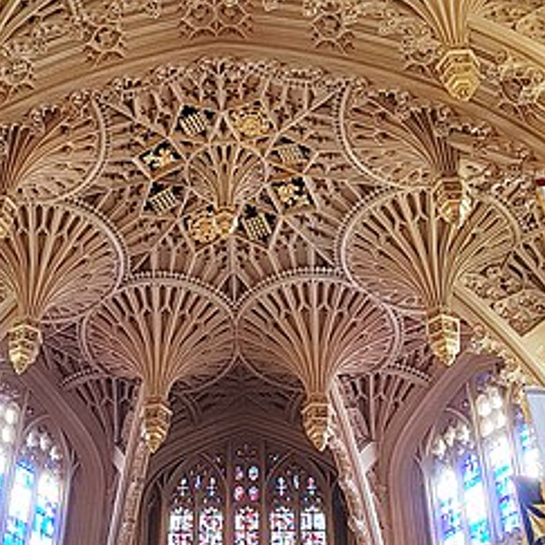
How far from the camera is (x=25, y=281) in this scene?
80.7 ft

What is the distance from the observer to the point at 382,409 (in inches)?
1173

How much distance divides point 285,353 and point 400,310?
111 inches

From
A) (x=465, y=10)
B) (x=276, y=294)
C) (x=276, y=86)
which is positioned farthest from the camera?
(x=276, y=294)

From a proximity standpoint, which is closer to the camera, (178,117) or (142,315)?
(178,117)

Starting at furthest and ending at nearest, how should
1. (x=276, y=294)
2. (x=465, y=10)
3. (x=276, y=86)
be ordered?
(x=276, y=294)
(x=276, y=86)
(x=465, y=10)

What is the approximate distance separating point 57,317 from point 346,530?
866 centimetres

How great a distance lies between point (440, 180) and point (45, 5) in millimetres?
7307

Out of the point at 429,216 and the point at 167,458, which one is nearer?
the point at 429,216

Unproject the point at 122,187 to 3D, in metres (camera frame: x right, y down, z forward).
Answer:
(-3.06, -1.73, 24.75)

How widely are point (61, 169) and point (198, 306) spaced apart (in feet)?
18.7

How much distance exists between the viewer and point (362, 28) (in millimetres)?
20601

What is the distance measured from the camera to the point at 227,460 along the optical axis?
103 ft

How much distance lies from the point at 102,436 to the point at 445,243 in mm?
10670

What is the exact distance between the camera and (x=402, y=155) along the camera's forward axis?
22835 millimetres

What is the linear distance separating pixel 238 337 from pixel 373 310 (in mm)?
3252

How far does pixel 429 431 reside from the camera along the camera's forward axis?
96.3 feet

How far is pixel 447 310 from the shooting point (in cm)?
2394

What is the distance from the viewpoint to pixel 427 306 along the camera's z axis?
24.2 m

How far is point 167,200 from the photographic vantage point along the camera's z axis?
2516 cm

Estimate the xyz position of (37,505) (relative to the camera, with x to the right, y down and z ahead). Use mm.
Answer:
(-5446, 5374, 28398)

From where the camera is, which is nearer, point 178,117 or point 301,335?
point 178,117

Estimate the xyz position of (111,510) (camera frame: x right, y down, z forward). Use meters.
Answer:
(-3.82, 5.58, 29.17)
